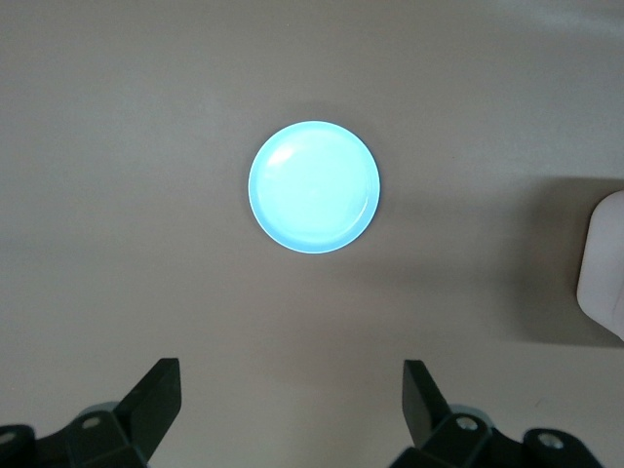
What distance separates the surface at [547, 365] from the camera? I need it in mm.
About 594 millimeters.
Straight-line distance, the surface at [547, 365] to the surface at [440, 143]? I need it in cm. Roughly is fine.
About 39 centimeters.
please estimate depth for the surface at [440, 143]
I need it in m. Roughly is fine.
About 0.54 meters.
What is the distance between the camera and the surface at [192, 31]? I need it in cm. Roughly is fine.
About 52 centimeters.
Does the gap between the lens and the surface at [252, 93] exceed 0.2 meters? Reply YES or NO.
YES.
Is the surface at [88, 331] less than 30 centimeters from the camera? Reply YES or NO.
NO.
